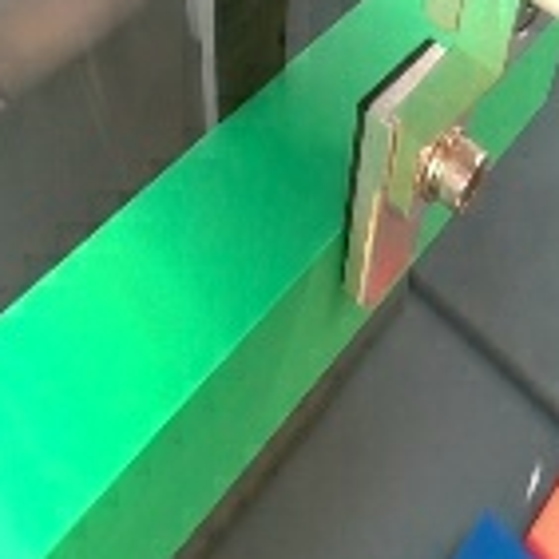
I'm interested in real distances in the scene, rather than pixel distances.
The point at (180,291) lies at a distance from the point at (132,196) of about eight inches.
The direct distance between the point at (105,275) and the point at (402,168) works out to three inches.
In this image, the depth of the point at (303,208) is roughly six inches.
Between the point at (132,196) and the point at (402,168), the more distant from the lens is the point at (132,196).
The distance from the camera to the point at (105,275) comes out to six inches.
